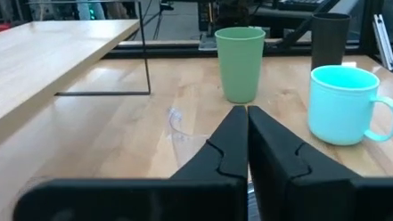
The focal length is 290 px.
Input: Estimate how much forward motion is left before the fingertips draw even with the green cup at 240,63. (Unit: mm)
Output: 361
